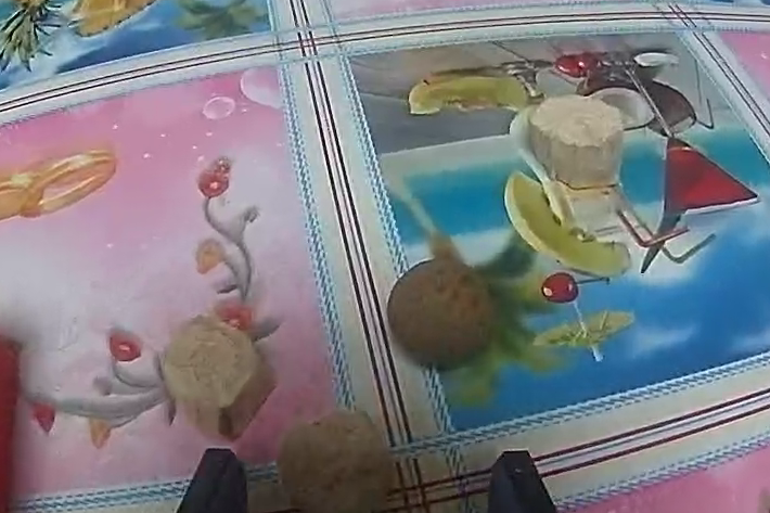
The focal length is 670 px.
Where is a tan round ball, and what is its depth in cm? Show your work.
Location: (336, 464)
Edge pixels: (285, 493), (391, 449)
Span in the image = √((391 − 285)² + (493 − 449)²) = 115 px
Actual span ≈ 2.2 cm
Distance from the camera = focal length × actual span ÷ span in the image = 670 × 2.2 ÷ 115 = 12.8 cm
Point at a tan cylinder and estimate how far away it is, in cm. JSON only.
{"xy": [577, 138], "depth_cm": 16.3}
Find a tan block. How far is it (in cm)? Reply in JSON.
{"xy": [219, 373], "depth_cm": 13.1}
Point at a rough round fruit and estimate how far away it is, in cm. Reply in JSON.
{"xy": [439, 306], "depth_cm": 13.3}
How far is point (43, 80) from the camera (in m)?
0.204
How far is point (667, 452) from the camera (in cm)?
13.2
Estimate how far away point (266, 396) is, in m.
0.141
